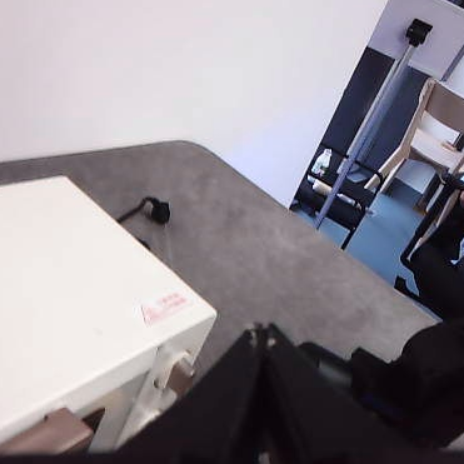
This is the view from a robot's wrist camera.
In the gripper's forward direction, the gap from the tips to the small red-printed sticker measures 272 mm.
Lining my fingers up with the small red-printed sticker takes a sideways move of 80 mm to the left.
